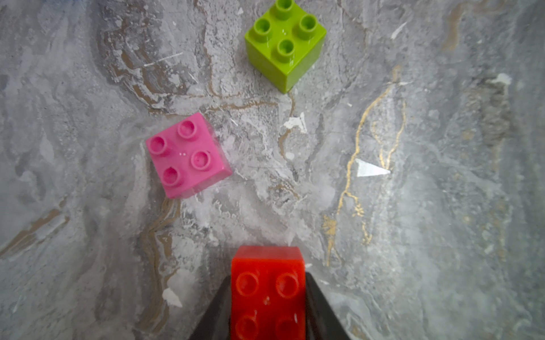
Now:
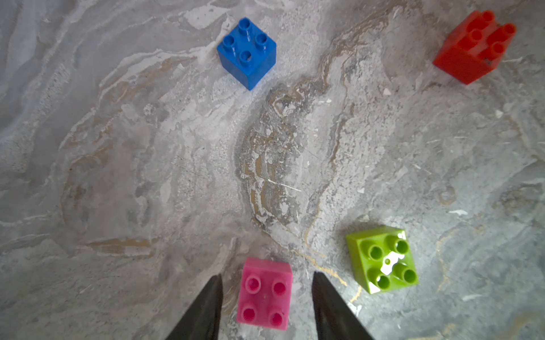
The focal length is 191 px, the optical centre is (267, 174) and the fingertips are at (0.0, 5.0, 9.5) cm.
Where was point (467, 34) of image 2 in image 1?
out of view
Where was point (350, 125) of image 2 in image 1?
out of view
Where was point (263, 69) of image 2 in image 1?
out of view
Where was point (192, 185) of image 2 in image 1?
[71, 124]
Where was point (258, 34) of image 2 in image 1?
out of view
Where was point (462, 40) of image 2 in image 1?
out of view
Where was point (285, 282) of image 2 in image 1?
[190, 120]
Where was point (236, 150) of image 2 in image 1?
[97, 61]
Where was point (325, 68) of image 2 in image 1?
out of view
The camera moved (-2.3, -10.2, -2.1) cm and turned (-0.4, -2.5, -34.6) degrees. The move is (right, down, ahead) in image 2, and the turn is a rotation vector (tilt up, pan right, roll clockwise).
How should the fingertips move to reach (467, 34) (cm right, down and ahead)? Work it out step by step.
Same point in image 1: out of view, so can't triangulate
Depth ≈ 13.4 cm
Right of the camera ≈ 14.1 cm
Down from the camera ≈ -9.2 cm
Offset = (right, down, depth) − fingertips = (14.1, -9.2, 13.4) − (0.0, 5.0, 9.5) = (14.1, -14.2, 3.9) cm
Between the fingers? no
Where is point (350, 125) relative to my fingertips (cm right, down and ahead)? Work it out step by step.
Same point in image 1: out of view, so can't triangulate
Depth ≈ 14.8 cm
Right of the camera ≈ 6.5 cm
Down from the camera ≈ -3.5 cm
Offset = (right, down, depth) − fingertips = (6.5, -3.5, 14.8) − (0.0, 5.0, 9.5) = (6.5, -8.5, 5.3) cm
Between the fingers? no
